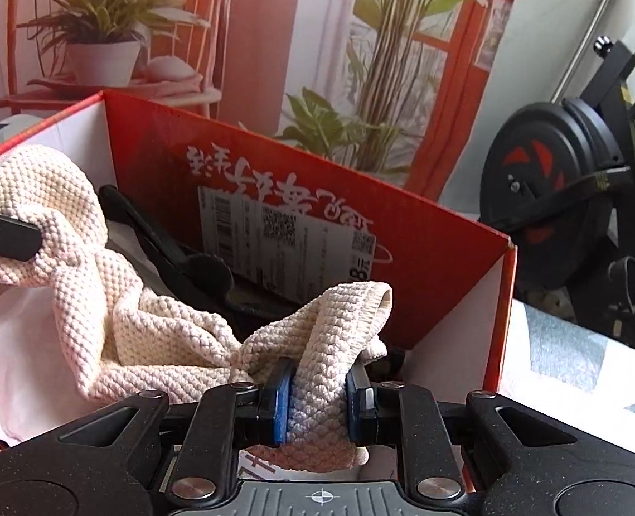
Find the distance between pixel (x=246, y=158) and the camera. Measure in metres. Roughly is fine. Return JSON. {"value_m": 0.25}
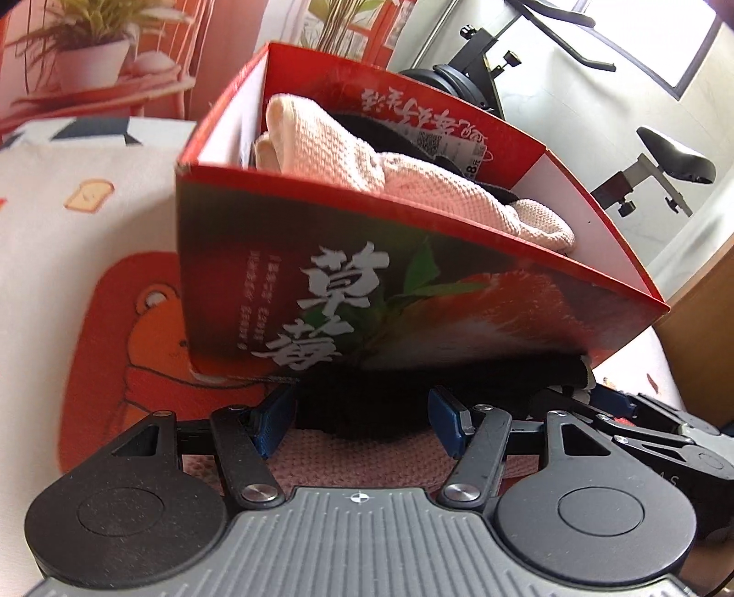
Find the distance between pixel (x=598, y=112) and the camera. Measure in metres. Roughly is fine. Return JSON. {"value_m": 0.79}
